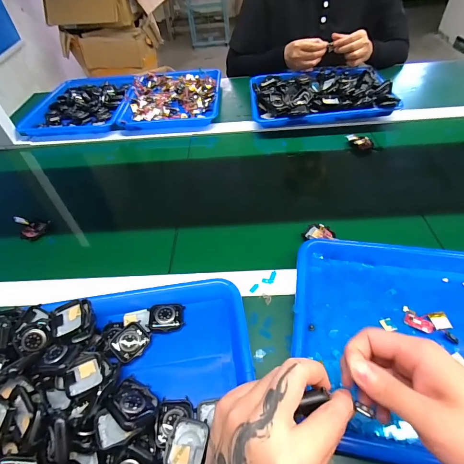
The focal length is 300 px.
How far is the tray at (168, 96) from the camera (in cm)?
83.2
